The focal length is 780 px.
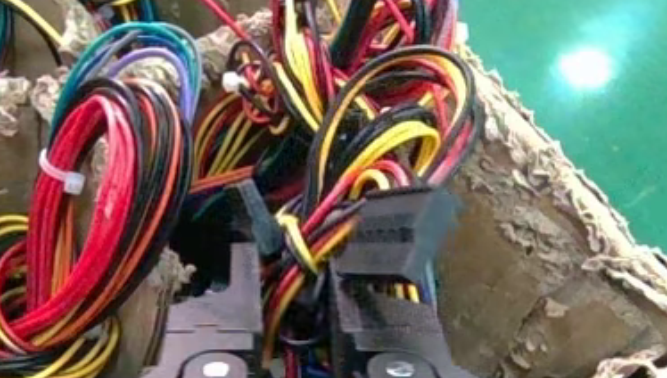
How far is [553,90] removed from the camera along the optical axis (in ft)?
5.741

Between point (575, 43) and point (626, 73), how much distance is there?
13.2cm

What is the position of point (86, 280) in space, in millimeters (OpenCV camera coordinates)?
(-59, 22, 179)

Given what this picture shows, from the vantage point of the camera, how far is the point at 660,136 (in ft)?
5.746

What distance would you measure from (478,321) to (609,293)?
0.130 ft

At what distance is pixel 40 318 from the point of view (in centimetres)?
18.5

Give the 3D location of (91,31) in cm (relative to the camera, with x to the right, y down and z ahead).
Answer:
(-7.2, -4.7, 22.9)

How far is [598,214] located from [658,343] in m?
0.035

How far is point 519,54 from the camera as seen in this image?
1793 mm

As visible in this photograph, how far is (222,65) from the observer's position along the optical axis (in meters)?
0.233

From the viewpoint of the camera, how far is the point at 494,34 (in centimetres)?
181.0

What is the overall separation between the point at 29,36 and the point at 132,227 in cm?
9.9

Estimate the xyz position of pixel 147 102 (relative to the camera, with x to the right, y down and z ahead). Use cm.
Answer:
(-4.3, -2.0, 17.8)

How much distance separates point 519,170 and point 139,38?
0.341ft

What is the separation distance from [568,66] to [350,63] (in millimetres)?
1694

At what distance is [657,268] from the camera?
0.660 feet

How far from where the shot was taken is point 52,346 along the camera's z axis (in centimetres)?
19.2

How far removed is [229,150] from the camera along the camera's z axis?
22.5cm
